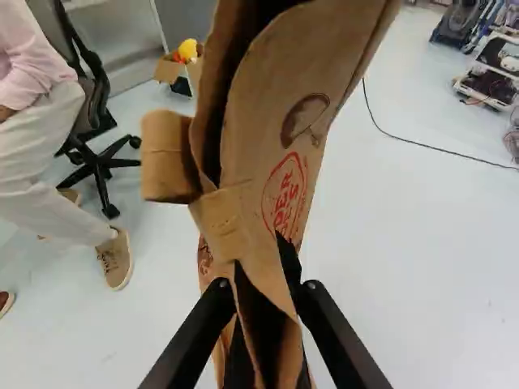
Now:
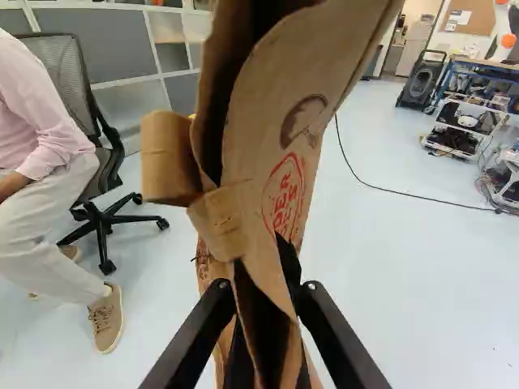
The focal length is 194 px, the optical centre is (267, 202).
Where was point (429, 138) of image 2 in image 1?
[463, 82]
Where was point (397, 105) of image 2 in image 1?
[432, 40]
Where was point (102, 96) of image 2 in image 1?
[79, 16]
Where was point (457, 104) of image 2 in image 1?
[504, 42]
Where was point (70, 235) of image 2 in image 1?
[68, 179]
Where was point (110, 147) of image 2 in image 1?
[93, 76]
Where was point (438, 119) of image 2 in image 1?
[478, 58]
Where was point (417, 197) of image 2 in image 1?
[439, 150]
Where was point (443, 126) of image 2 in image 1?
[483, 67]
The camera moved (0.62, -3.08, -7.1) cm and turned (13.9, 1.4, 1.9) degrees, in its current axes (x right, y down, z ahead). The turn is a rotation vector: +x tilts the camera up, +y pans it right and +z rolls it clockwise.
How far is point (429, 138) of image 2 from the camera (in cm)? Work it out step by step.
Same point in image 1: (463, 82)
Lens distortion: too large to triangulate
Depth ≈ 249.0 cm
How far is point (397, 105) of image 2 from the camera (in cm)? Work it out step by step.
Same point in image 1: (432, 40)
Lens distortion: too large to triangulate
Depth ≈ 399.9 cm
